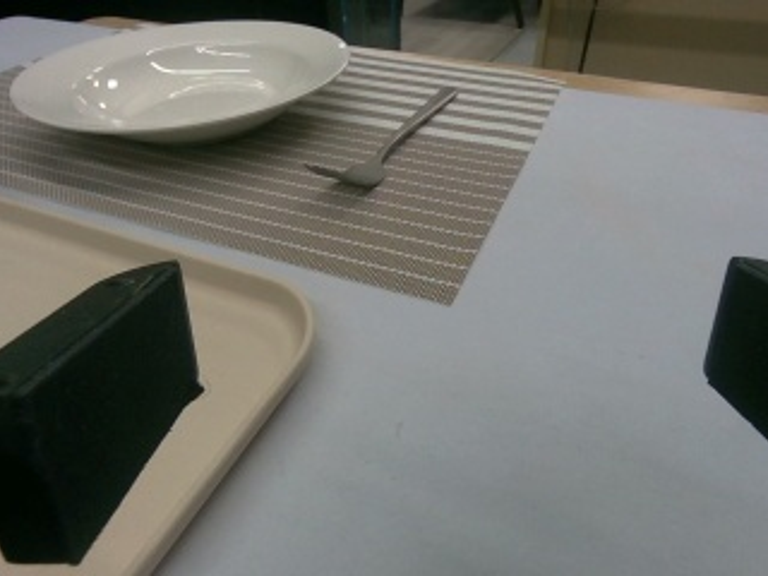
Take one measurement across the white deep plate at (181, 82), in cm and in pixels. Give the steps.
True size ≈ 19.5 cm
Edges: (10, 98), (340, 70)
Apparent size = √((340 - 10)² + (98 - 70)²) = 331 px
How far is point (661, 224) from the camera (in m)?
0.263
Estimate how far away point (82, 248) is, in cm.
24.3
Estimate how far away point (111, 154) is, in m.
0.327
